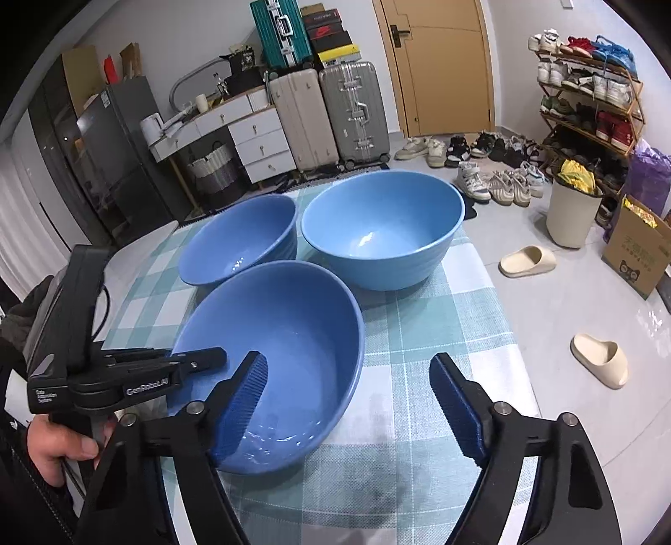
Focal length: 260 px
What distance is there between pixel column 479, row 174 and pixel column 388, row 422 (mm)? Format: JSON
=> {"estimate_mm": 1299}
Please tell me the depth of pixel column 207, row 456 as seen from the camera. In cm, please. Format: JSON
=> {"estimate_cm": 5.4}
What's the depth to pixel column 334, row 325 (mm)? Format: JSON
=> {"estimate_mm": 213}
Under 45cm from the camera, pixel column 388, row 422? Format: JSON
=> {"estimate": true}
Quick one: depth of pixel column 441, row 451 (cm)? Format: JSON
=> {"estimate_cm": 16.4}
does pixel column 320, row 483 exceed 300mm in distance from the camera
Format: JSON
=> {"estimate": false}
